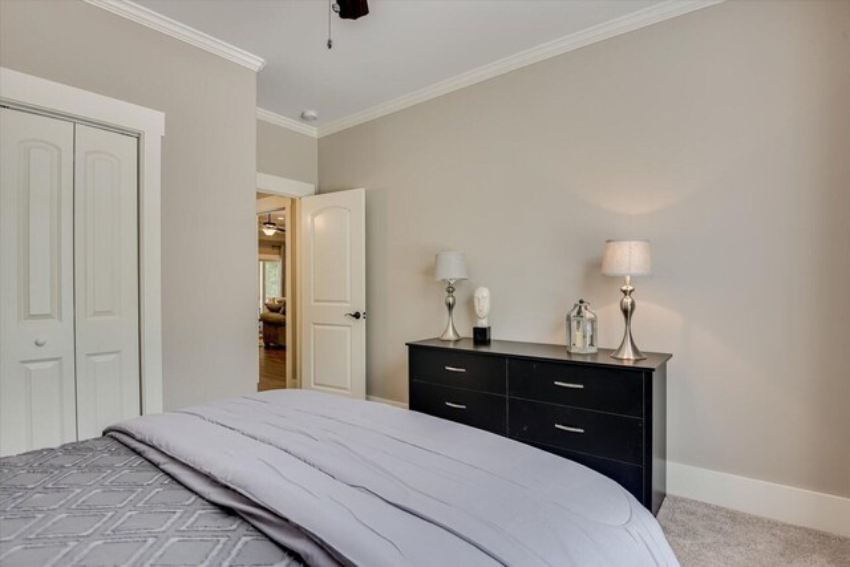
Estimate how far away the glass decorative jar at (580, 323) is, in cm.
253.1
